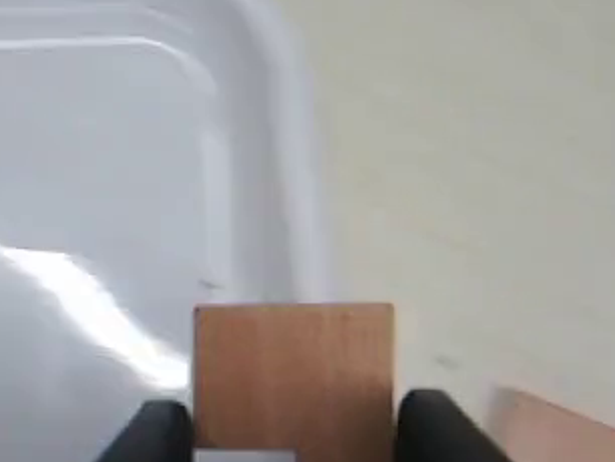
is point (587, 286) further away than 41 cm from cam No.
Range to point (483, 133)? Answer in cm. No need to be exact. Its depth is about 20 cm.
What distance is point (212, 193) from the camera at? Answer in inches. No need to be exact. Point (212, 193) sits about 7 in away.
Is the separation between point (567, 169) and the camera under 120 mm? No.
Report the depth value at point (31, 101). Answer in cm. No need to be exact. It's roughly 19 cm from the lens.
